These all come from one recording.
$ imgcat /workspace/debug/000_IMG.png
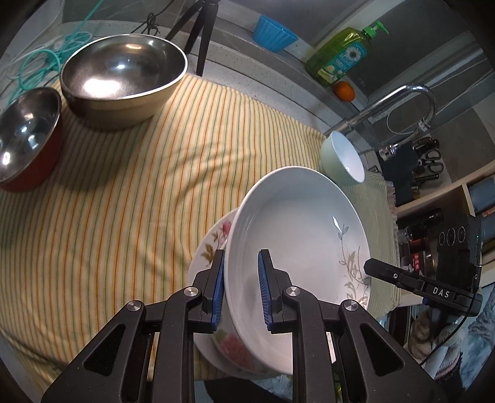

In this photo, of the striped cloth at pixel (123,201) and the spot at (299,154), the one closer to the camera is the striped cloth at pixel (123,201).
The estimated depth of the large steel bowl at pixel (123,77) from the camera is 16 cm.
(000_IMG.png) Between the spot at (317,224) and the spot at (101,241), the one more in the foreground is the spot at (101,241).
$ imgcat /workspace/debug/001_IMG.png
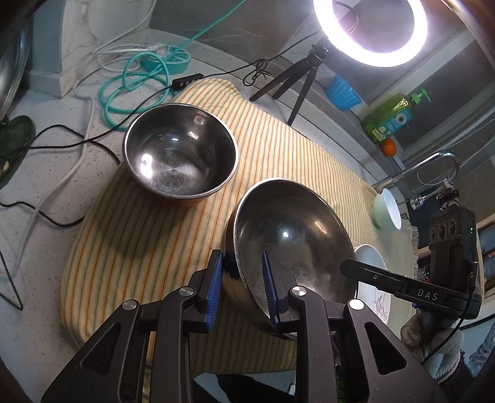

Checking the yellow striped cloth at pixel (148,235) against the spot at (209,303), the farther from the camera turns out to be the yellow striped cloth at pixel (148,235).
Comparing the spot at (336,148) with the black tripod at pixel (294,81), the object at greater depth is the spot at (336,148).
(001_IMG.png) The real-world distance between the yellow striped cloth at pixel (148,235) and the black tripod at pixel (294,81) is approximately 43 cm.
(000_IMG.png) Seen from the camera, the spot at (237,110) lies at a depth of 28 cm.
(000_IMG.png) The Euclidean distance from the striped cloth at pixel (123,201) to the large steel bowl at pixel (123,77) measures 16 cm.
